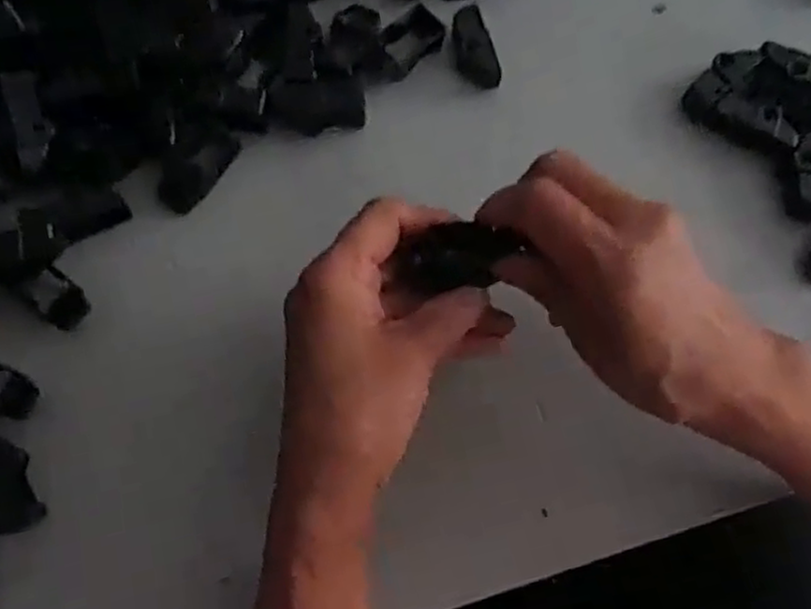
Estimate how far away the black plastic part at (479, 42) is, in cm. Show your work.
Endpoints: (463, 6), (489, 91)
Actual size ≈ 4.8 cm
Size in the image = √((489 - 463)² + (91 - 6)²) = 89 px
Focal length ≈ 740 px
Depth = focal length · actual size / size in the image = 740 · 4.8 / 89 = 39.9 cm
